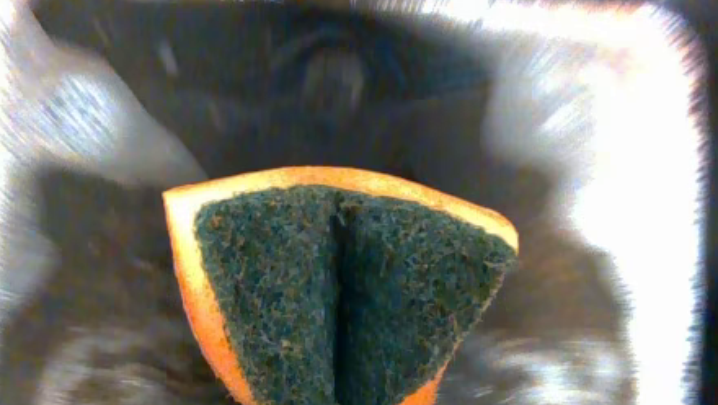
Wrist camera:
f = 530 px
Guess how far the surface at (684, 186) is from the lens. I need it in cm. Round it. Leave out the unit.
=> 13
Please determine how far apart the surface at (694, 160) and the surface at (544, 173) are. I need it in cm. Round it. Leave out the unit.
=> 4
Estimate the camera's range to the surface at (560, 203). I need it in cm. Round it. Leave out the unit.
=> 13
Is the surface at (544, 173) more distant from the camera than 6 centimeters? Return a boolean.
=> true
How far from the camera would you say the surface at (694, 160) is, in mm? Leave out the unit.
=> 132
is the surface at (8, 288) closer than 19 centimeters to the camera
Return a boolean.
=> true
